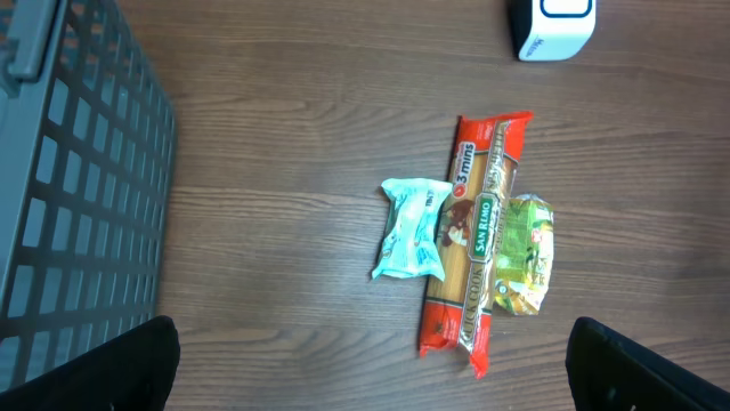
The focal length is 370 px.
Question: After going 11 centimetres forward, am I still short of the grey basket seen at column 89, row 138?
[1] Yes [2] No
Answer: [1]

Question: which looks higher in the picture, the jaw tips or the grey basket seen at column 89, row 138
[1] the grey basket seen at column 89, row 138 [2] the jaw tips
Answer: [1]

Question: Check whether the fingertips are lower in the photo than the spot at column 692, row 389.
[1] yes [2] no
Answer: [2]

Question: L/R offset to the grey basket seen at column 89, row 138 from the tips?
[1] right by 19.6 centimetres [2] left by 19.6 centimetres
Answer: [2]

